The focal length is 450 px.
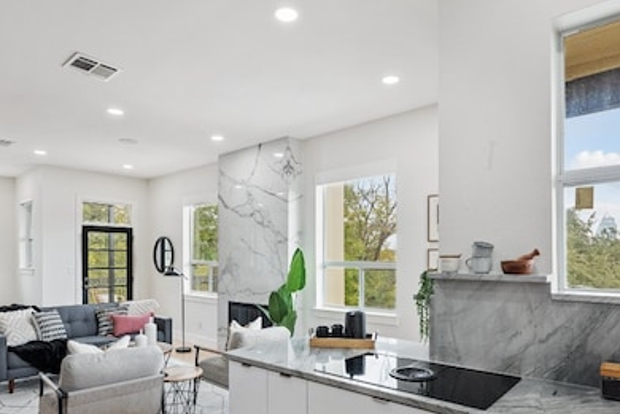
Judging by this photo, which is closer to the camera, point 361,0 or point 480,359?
point 480,359

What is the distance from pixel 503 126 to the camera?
82.8 inches

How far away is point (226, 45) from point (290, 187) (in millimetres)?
2488

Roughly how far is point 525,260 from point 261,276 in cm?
419

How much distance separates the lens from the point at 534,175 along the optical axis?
1.99 m

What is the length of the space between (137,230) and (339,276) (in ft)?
15.7

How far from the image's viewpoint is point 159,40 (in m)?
3.27

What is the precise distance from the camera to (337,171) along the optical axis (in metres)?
5.39

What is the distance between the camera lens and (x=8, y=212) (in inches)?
326

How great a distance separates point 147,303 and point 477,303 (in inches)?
202

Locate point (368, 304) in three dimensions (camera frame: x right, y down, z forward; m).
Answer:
(0.67, 1.14, 5.03)

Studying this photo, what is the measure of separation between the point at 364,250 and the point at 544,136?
129 inches

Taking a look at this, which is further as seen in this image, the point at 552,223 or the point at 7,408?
the point at 7,408

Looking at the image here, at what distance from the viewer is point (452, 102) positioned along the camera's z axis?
7.48 feet

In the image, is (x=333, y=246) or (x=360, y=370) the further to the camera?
(x=333, y=246)

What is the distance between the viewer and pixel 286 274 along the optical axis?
5488 mm

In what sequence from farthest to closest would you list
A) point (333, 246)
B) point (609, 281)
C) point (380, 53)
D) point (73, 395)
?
point (333, 246)
point (380, 53)
point (73, 395)
point (609, 281)

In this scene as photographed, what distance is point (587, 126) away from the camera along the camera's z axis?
6.58 feet

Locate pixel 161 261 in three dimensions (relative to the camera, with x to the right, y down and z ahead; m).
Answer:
(-2.50, 0.95, 7.53)

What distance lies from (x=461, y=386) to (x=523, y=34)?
1573 millimetres

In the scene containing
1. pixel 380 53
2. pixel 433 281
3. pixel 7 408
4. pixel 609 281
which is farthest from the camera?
pixel 7 408

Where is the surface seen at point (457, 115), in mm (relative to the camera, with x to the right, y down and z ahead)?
(722, -436, 2251)

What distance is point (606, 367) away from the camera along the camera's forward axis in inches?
63.3
